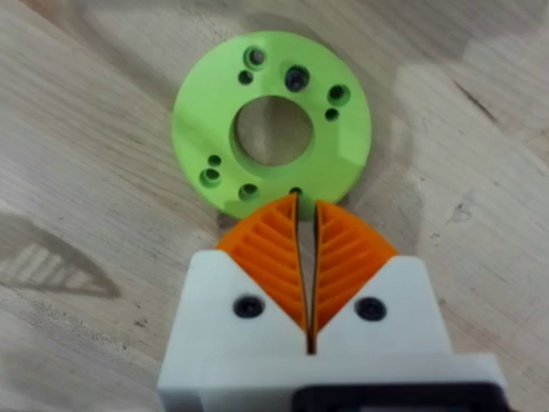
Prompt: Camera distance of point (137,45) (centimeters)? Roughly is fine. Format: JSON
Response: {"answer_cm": 19}

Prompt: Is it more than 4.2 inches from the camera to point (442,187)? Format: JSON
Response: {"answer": true}

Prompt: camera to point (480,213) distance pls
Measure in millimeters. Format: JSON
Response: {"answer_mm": 220}

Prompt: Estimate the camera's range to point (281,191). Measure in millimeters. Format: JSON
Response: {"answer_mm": 197}

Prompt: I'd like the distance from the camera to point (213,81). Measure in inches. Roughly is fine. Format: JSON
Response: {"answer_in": 7}

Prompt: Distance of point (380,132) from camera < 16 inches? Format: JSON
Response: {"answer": true}

